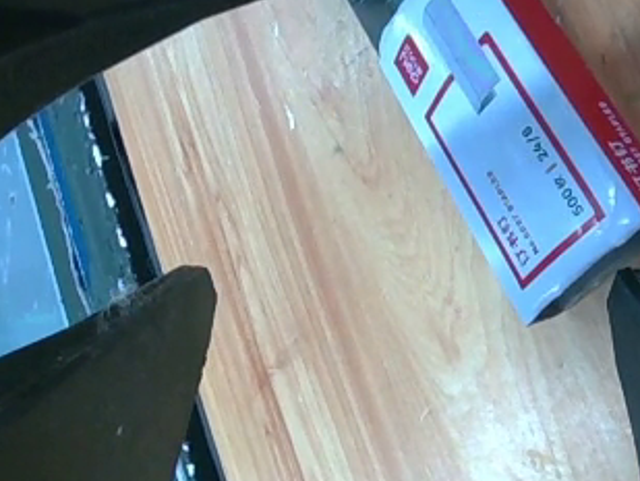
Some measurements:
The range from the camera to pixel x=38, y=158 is 47.9 cm.
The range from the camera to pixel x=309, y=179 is 23.8 cm.
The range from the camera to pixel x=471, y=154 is 15.7 cm.
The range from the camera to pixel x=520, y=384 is 17.7 cm.
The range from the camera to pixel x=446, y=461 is 20.7 cm.
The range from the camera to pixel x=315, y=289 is 24.7 cm.
